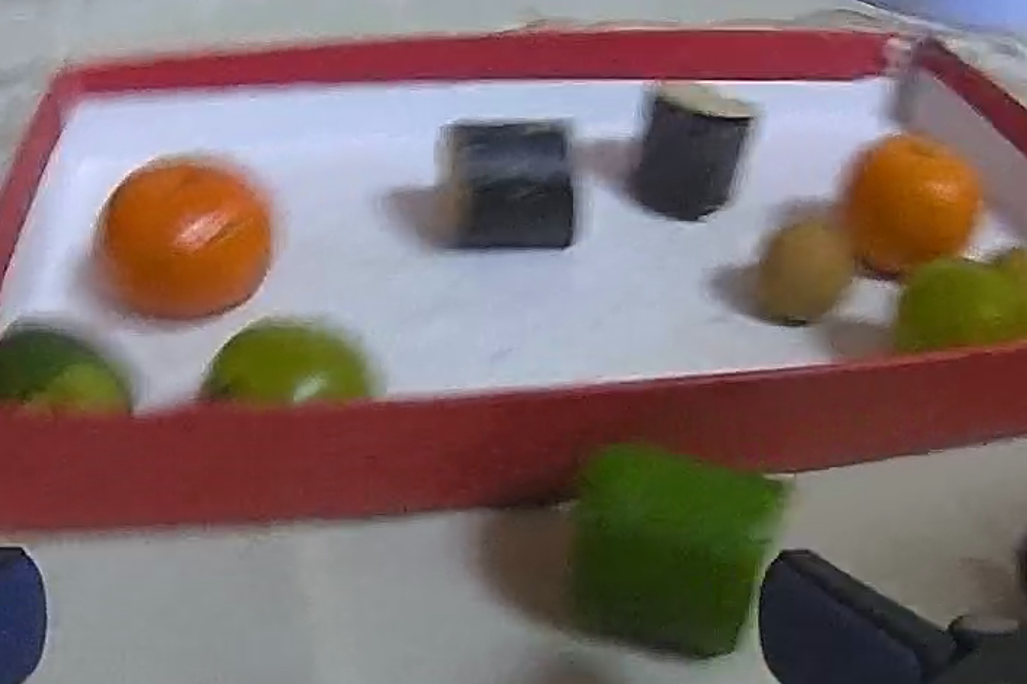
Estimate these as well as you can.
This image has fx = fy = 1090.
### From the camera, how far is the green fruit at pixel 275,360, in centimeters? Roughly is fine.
21 cm, roughly.

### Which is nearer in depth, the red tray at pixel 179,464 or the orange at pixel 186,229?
The red tray is nearer the lens.

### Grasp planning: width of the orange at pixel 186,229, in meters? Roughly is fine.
I'd estimate 0.04 m.

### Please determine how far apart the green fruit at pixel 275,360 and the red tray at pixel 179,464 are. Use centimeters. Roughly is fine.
They're about 3 cm apart.

